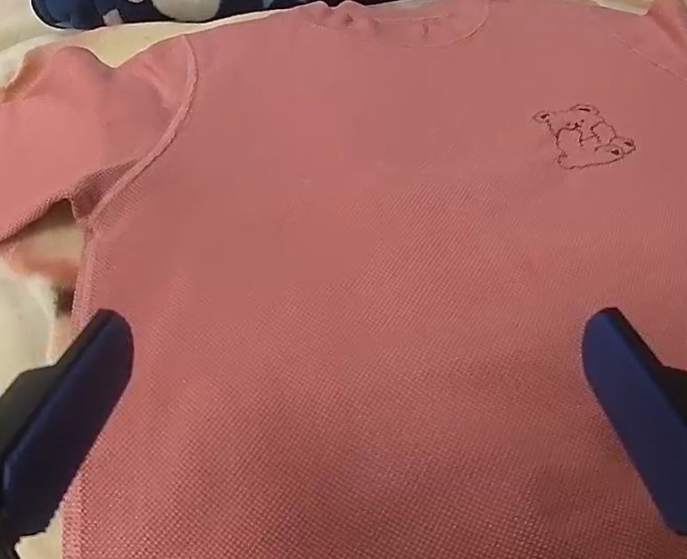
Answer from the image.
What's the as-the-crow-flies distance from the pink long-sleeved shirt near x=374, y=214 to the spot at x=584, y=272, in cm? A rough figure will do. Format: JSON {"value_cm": 10}
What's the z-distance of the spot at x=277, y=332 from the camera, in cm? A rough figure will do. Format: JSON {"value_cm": 21}
